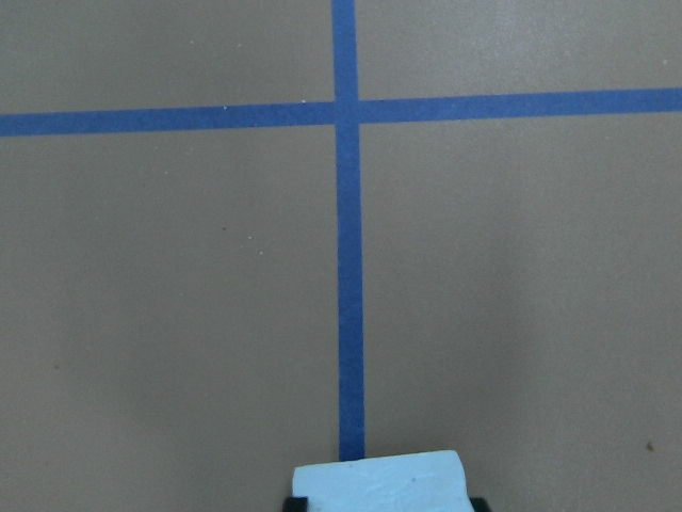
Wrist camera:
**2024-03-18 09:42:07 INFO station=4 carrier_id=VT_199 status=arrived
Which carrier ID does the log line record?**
VT_199

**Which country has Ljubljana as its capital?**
Slovenia

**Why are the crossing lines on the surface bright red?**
The crossing lines are actually dark blue, not red.

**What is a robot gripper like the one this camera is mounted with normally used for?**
Grasping and moving objects

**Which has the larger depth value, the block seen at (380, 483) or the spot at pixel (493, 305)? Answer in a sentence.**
Of the block seen at (380, 483) and the spot at pixel (493, 305), the more remote from the camera is the spot at pixel (493, 305).

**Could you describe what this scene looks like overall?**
The view shows a plain grey-brown surface with dark blue lines that cross near the top. At the bottom edge is a pale blue, flat-faced object, with small dark parts on either side that are probably gripper fingertips. A few tiny specks are scattered over the surface.

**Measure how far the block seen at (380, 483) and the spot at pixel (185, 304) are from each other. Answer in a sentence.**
The vector from the block seen at (380, 483) to the spot at pixel (185, 304) has a length of 102 mm.

